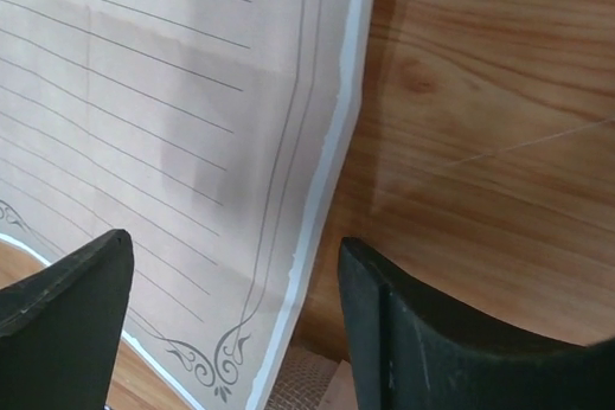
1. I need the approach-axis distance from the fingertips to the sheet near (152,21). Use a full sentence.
In the pointing direction, the distance still to close between the jaws and the sheet near (152,21) is 5.1 centimetres.
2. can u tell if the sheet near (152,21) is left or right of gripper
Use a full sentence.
From the hand's current position, the sheet near (152,21) is to the left.
